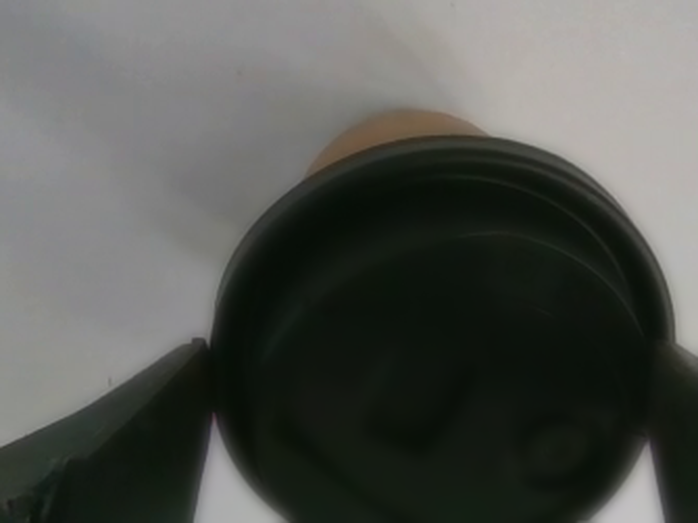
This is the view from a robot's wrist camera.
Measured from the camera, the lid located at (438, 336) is 13.5 cm away.
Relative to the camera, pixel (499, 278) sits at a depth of 13.1 cm.
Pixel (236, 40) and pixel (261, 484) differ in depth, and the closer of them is pixel (261, 484).
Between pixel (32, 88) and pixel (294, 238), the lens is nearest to pixel (294, 238).
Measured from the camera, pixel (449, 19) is 21.7 cm away.
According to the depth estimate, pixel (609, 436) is 14.5 cm from the camera.
